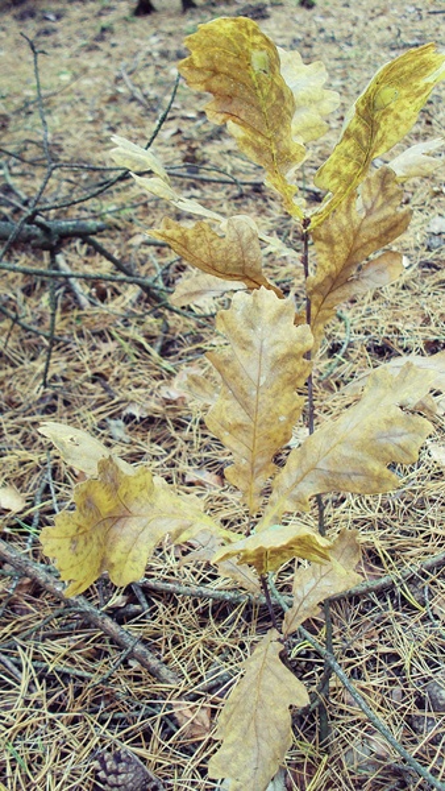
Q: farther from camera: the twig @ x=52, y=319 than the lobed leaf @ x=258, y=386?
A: yep
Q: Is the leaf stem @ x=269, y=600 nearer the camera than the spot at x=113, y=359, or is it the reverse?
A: the leaf stem @ x=269, y=600
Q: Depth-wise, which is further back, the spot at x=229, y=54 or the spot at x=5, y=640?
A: the spot at x=5, y=640
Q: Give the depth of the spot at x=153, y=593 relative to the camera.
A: roughly 60.6cm
